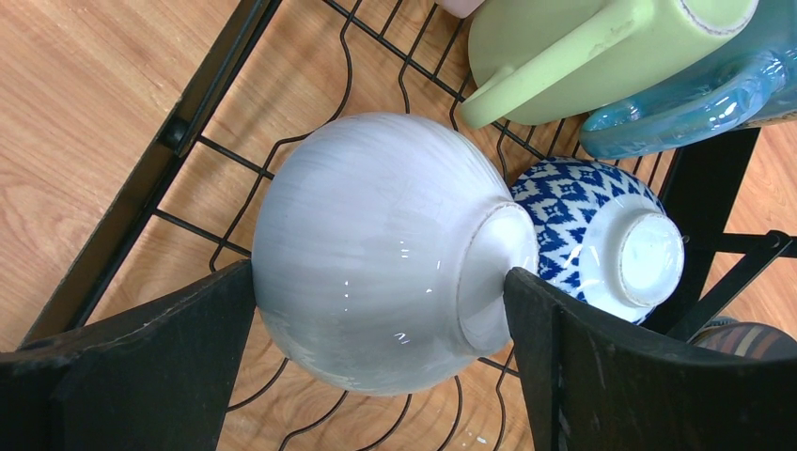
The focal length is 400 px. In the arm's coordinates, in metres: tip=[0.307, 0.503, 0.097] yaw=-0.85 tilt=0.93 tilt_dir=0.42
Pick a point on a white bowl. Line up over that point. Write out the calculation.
White bowl: at (394, 235)
Spot straight below the gripper: (378, 271)
Error right in the image ≈ -0.004 m
Error up in the image ≈ 0.014 m
Image right, in the arm's axes = (cos(yaw), sin(yaw)) = (cos(-0.85), sin(-0.85)) = (0.660, -0.751)
Image up, in the arm's axes = (-sin(yaw), cos(yaw)) = (0.751, 0.660)
Move = error right * image right + error up * image up = -0.004 * (0.660, -0.751) + 0.014 * (0.751, 0.660) = (0.008, 0.012) m
New position = tip + move = (0.307, 0.503) + (0.008, 0.012) = (0.315, 0.515) m
Length of the move = sqrt(0.008^2 + 0.012^2) = 0.014 m
Lined up before moving (within 0.02 m)? 0.014 < 0.02, so yes
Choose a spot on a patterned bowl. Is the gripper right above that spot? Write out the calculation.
Patterned bowl: at (607, 234)
Spot straight below the gripper: (378, 271)
Error right in the image ≈ 0.123 m
Error up in the image ≈ 0.012 m
Image right, in the arm's axes = (cos(yaw), sin(yaw)) = (cos(-0.85), sin(-0.85)) = (0.660, -0.751)
Image up, in the arm's axes = (-sin(yaw), cos(yaw)) = (0.751, 0.660)
Move = error right * image right + error up * image up = 0.123 * (0.660, -0.751) + 0.012 * (0.751, 0.660) = (0.090, -0.084) m
New position = tip + move = (0.307, 0.503) + (0.090, -0.084) = (0.397, 0.419) m
Length of the move = sqrt(0.090^2 + (-0.084)^2) = 0.123 m
Lined up (within 0.02 m)? 0.123 >= 0.02, so no
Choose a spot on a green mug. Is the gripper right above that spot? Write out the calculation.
Green mug: at (566, 55)
Spot straight below the gripper: (378, 271)
Error right in the image ≈ 0.070 m
Error up in the image ≈ 0.082 m
Image right, in the arm's axes = (cos(yaw), sin(yaw)) = (cos(-0.85), sin(-0.85)) = (0.660, -0.751)
Image up, in the arm's axes = (-sin(yaw), cos(yaw)) = (0.751, 0.660)
Move = error right * image right + error up * image up = 0.070 * (0.660, -0.751) + 0.082 * (0.751, 0.660) = (0.108, 0.002) m
New position = tip + move = (0.307, 0.503) + (0.108, 0.002) = (0.415, 0.505) m
Length of the move = sqrt(0.108^2 + 0.002^2) = 0.108 m
Lined up (within 0.02 m)? 0.108 >= 0.02, so no
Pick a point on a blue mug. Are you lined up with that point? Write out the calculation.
Blue mug: at (734, 91)
Spot straight below the gripper: (378, 271)
Error right in the image ≈ 0.143 m
Error up in the image ≈ 0.072 m
Image right, in the arm's axes = (cos(yaw), sin(yaw)) = (cos(-0.85), sin(-0.85)) = (0.660, -0.751)
Image up, in the arm's axes = (-sin(yaw), cos(yaw)) = (0.751, 0.660)
Move = error right * image right + error up * image up = 0.143 * (0.660, -0.751) + 0.072 * (0.751, 0.660) = (0.148, -0.060) m
New position = tip + move = (0.307, 0.503) + (0.148, -0.060) = (0.455, 0.443) m
Length of the move = sqrt(0.148^2 + (-0.060)^2) = 0.160 m
Lined up (within 0.02 m)? 0.160 >= 0.02, so no
